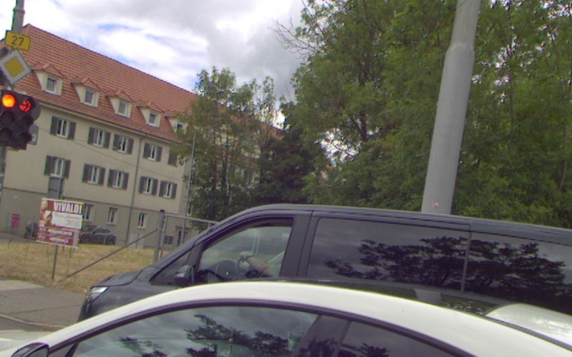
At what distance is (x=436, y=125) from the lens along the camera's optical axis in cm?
1063

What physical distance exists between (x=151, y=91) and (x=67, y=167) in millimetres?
15021

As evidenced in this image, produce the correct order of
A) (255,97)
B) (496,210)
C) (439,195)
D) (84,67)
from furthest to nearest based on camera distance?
(84,67) → (255,97) → (496,210) → (439,195)

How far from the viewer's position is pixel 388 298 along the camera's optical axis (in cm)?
201

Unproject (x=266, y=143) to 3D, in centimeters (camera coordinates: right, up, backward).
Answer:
(-134, 214, -4732)

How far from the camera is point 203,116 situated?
43372 mm

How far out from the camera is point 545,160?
1152 cm

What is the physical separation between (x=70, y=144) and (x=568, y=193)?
46205mm

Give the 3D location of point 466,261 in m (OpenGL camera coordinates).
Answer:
(1.12, -0.50, -4.39)

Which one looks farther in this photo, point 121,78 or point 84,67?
point 121,78

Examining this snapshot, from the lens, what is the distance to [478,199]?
1032 cm

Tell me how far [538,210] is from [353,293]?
939 centimetres

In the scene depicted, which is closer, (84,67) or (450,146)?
(450,146)

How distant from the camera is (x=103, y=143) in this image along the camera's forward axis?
56.7m

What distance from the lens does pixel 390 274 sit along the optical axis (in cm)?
219

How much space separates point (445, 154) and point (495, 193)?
2070 millimetres

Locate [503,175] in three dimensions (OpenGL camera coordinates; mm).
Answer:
(3547, 30, -11666)

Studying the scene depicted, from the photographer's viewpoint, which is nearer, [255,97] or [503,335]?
[503,335]

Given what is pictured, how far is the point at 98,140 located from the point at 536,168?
4781cm

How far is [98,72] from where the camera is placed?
2364 inches

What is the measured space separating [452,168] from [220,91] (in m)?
35.7

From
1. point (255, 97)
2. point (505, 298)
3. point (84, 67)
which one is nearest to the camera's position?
point (505, 298)

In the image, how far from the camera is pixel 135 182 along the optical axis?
60.2 meters
